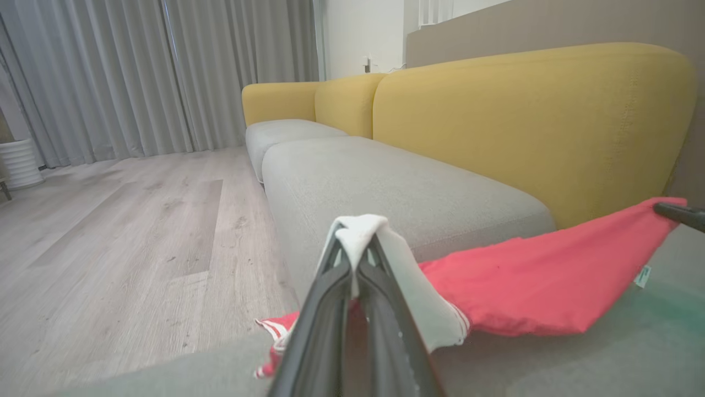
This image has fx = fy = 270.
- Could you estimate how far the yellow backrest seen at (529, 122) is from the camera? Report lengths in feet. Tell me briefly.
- In this image, the depth of the yellow backrest seen at (529, 122) is roughly 2.2 ft.
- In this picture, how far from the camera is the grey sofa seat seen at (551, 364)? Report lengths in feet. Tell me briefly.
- The grey sofa seat seen at (551, 364) sits 0.7 ft from the camera.
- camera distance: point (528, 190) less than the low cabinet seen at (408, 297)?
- I can't spot any low cabinet.
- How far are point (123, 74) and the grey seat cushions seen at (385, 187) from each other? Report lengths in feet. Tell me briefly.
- The distance separating point (123, 74) and the grey seat cushions seen at (385, 187) is roughly 11.0 ft.
